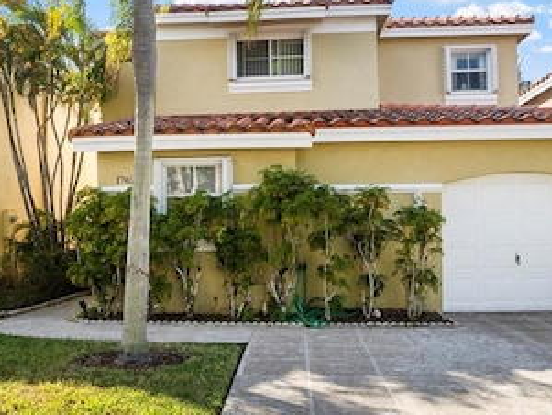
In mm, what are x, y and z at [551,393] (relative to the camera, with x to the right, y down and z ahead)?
(2974, 2031, 6058)

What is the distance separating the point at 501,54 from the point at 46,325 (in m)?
13.7

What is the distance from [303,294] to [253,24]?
198 inches

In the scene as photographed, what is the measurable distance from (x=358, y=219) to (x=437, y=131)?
2473 mm

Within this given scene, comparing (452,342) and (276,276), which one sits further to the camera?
(276,276)

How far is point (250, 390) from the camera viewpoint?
6.07 m

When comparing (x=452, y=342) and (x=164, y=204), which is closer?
(x=452, y=342)

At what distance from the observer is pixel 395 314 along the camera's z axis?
1058cm

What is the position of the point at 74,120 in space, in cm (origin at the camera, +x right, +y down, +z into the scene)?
(-677, -288, 1835)

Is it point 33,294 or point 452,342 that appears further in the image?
point 33,294

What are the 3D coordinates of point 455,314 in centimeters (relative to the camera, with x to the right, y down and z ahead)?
(356, 216, 1112)

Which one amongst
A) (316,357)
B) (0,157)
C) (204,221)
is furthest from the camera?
(0,157)

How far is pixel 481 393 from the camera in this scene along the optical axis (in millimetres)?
6015

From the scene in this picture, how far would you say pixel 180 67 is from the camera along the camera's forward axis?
1432 cm

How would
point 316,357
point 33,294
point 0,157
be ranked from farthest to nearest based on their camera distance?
1. point 0,157
2. point 33,294
3. point 316,357

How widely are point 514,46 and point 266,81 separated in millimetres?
7226

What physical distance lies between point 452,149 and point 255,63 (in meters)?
5.82

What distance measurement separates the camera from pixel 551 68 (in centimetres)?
1983

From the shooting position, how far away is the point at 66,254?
46.5 ft

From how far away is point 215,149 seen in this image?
35.4 ft

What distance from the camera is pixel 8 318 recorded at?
10845 millimetres

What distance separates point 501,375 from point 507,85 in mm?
11301

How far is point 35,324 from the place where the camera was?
10136mm
